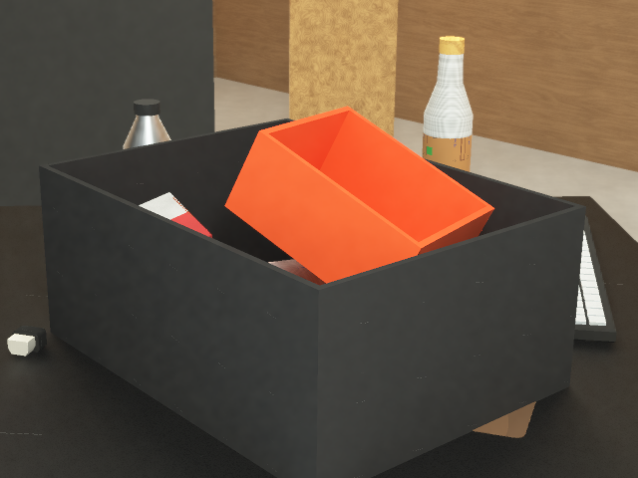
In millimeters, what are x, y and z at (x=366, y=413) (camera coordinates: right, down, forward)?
(36, 131, 889)

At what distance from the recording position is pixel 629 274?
1.33 metres

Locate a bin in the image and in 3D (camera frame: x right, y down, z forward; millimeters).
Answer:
(336, 215), at (14, -18, 926)

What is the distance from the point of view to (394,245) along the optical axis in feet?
2.97

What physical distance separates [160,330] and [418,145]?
10.642ft

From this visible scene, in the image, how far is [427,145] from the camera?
1.45 metres

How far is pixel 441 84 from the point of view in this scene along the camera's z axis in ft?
4.69

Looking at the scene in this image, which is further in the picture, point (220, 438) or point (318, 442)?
point (220, 438)

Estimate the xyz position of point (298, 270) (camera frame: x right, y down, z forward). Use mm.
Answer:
(-17, 27, 1004)

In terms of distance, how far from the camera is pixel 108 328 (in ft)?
3.51

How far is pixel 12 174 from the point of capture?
235.8 centimetres

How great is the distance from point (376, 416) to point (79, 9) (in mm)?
1563

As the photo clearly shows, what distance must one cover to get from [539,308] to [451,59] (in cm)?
49.8

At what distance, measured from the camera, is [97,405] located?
1.02 m

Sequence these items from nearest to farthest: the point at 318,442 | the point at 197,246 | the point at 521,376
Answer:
the point at 318,442 < the point at 197,246 < the point at 521,376

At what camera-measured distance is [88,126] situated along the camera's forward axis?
2.34 metres

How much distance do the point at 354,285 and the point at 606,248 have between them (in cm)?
64.9
